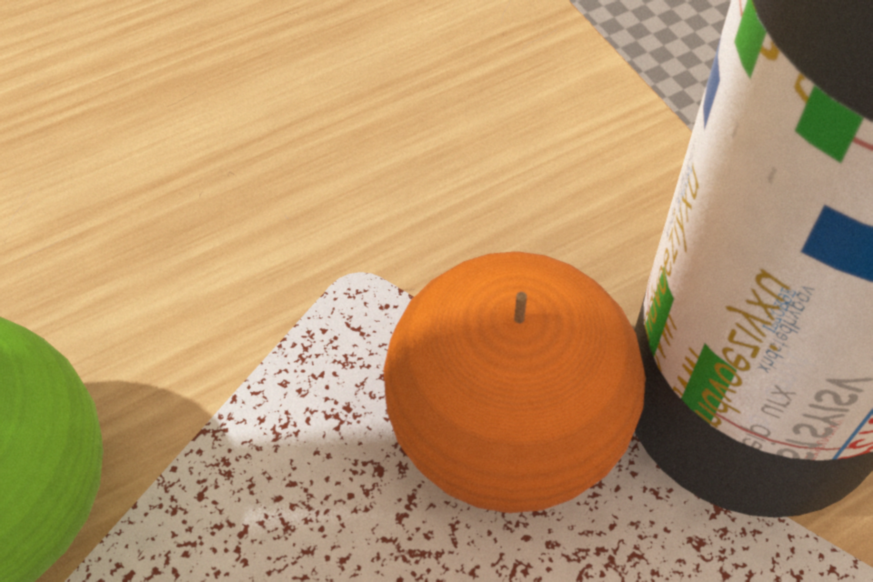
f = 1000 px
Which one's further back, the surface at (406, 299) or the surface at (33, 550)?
The surface at (406, 299).
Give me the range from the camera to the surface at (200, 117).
About 35.8cm.
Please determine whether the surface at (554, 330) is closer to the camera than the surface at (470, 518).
Yep.
